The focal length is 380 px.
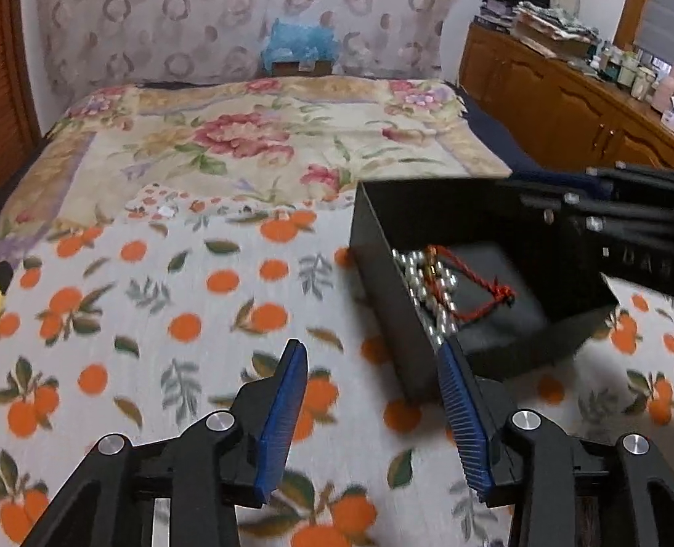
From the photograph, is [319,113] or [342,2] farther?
[342,2]

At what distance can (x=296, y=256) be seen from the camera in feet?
0.851

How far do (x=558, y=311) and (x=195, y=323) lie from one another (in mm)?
236

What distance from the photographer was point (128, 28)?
1380 mm

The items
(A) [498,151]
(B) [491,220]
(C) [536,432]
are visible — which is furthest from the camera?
(A) [498,151]

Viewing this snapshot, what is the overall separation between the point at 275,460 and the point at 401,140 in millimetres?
1021

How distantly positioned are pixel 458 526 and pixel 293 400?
12.2 cm

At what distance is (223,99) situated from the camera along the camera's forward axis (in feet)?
3.604

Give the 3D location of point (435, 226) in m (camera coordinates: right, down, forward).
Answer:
(0.070, -0.033, 0.264)

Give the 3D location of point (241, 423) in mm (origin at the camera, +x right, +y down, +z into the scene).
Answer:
(-23, 35, 81)

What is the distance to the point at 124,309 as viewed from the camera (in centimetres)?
21.7

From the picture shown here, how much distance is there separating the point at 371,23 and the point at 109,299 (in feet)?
6.557

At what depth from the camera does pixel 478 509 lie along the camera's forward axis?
0.505ft

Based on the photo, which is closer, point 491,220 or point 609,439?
point 609,439

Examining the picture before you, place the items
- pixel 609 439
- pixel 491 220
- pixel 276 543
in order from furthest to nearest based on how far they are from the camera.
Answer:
pixel 491 220 → pixel 609 439 → pixel 276 543

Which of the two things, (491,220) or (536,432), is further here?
(491,220)

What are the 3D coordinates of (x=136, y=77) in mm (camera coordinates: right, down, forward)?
(-1074, -990, 1583)

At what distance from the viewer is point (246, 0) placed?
147.3cm

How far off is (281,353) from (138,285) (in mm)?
110

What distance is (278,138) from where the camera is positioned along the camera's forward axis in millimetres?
942

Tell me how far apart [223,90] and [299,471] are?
126.4 centimetres

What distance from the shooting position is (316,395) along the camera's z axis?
7.66 inches

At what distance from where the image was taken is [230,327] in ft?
0.714
